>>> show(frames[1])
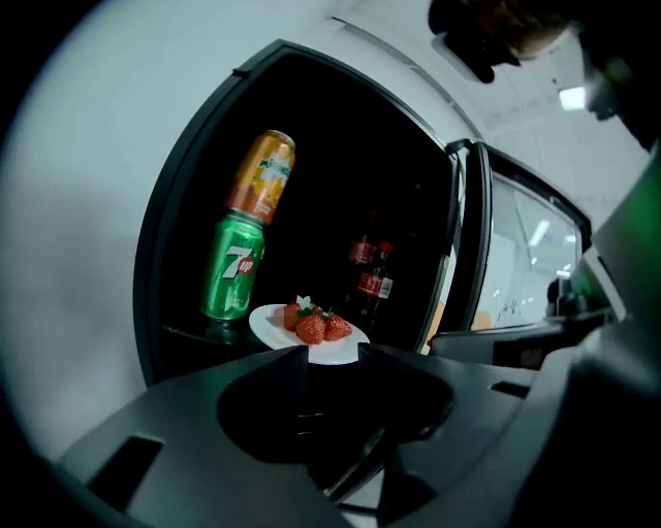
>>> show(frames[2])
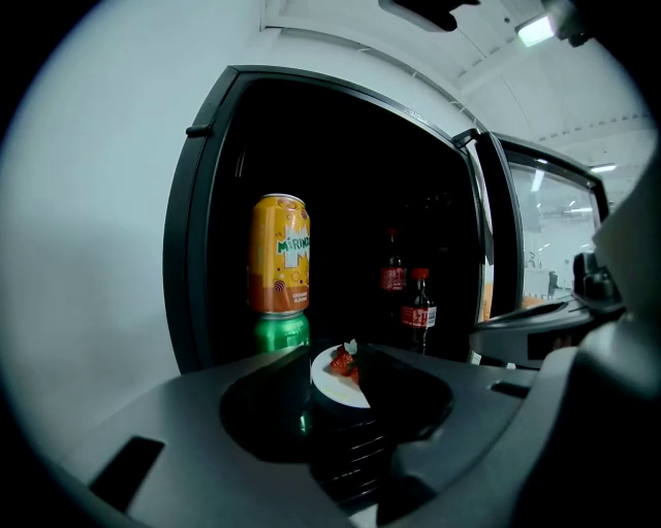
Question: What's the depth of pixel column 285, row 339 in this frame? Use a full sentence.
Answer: Looking through the camera, pixel column 285, row 339 is about 11.7 cm away.

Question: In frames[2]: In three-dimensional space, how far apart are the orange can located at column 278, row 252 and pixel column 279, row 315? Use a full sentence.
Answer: The straight-line distance between the orange can located at column 278, row 252 and pixel column 279, row 315 is 5.1 cm.

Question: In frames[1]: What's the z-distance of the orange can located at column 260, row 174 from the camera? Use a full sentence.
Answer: The depth of the orange can located at column 260, row 174 is 12.4 cm.

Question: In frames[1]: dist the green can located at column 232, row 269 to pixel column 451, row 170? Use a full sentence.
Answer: The direct distance between the green can located at column 232, row 269 and pixel column 451, row 170 works out to 32.0 cm.

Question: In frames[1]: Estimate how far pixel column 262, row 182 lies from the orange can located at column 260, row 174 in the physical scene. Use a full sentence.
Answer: From the orange can located at column 260, row 174 to pixel column 262, row 182 it is 0.7 cm.

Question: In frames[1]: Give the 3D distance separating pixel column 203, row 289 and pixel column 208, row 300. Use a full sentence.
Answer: The Euclidean distance from pixel column 203, row 289 to pixel column 208, row 300 measures 1.1 cm.

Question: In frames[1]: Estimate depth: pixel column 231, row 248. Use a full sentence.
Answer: By my estimate, pixel column 231, row 248 is 12.0 cm from the camera.

